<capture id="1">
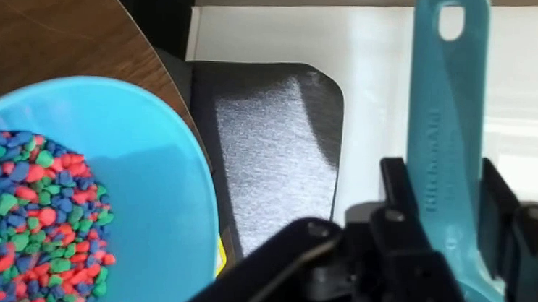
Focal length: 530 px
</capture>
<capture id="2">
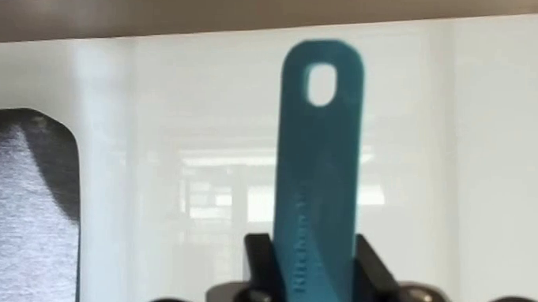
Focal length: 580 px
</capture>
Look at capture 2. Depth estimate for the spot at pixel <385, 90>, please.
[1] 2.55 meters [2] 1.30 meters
2
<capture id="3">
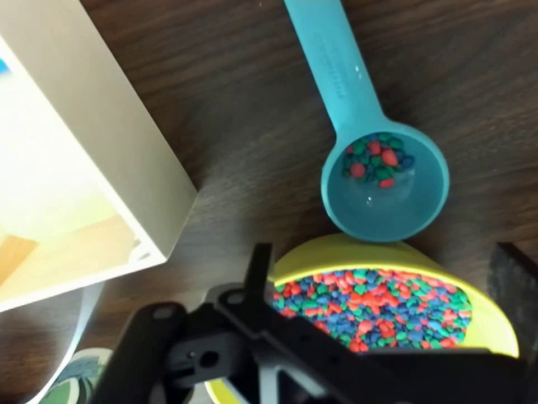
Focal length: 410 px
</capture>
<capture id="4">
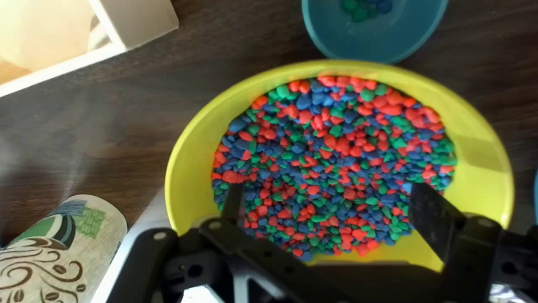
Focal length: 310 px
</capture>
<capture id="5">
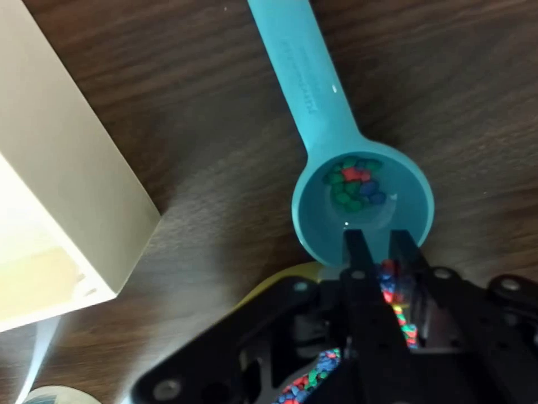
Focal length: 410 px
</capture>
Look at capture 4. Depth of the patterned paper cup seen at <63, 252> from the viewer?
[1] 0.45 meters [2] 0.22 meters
2
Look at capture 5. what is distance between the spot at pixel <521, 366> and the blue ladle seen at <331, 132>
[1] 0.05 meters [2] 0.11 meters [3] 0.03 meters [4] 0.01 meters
2
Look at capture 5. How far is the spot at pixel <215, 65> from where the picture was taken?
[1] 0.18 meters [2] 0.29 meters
1
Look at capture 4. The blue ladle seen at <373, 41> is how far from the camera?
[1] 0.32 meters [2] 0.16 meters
2
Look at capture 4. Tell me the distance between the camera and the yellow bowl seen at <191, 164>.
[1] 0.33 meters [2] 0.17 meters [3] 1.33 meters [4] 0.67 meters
2
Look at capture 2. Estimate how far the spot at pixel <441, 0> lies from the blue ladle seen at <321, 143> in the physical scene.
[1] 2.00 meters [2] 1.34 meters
2
